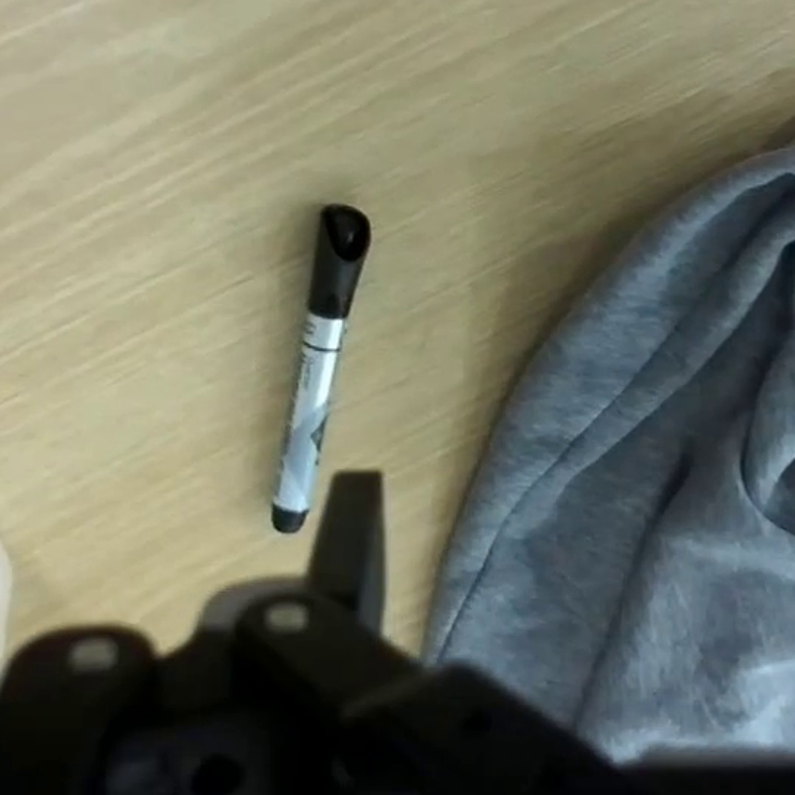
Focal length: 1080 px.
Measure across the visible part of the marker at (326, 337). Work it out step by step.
Physical span ≈ 13.7 cm
Edges: (294, 531), (349, 206)
Apparent span = √((349 − 294)² + (531 − 206)²) = 330 px
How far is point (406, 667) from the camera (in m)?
0.105
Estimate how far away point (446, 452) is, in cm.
46.5
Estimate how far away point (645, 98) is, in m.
0.420
